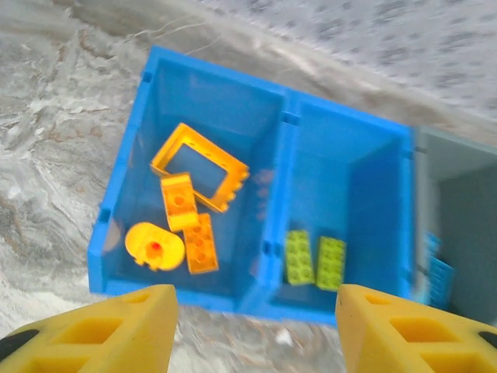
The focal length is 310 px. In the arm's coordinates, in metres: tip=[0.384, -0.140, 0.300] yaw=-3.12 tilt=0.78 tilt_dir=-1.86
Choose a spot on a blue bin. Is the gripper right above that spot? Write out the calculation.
Blue bin: pixel (268, 194)
Where the gripper would land: (187, 283)
Offset right in the picture ~ 0.065 m
Offset up in the picture ~ 0.085 m
Picture right, in the arm's axes = (cos(yaw), sin(yaw)) = (cos(-3.12), sin(-3.12)) = (-1.000, -0.022)
Picture up, in the arm's axes = (-sin(yaw), cos(yaw)) = (0.022, -1.000)
Move = offset right * picture right + offset up * picture up = 0.065 * (-1.000, -0.022) + 0.085 * (0.022, -1.000) = (-0.063, -0.086) m
New position = tip + move = (0.384, -0.140) + (-0.063, -0.086) = (0.321, -0.226) m
Distance to move = sqrt((-0.063)**2 + (-0.086)**2) = 0.107 m
Lined up (within 0.02 m)? 0.107 >= 0.02, so no
